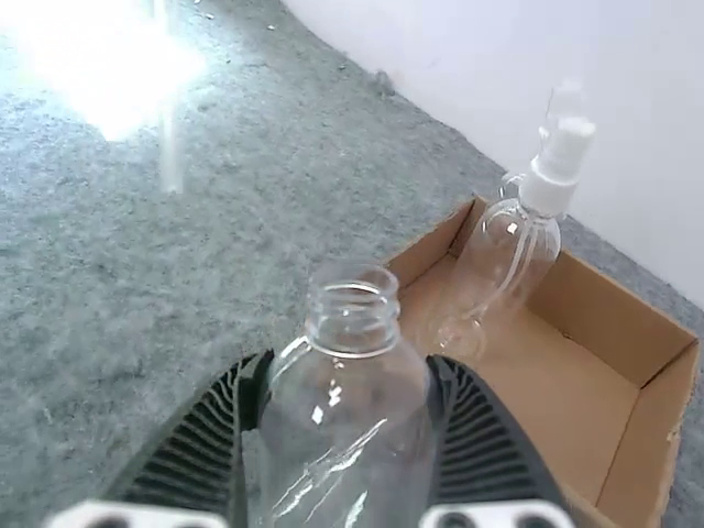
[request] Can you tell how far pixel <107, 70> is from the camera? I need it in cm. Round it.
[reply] 42 cm.
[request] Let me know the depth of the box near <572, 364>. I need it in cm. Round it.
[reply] 32 cm.
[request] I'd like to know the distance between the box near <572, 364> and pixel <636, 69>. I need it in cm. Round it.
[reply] 24 cm.
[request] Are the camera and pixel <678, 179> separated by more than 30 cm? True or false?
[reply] True.
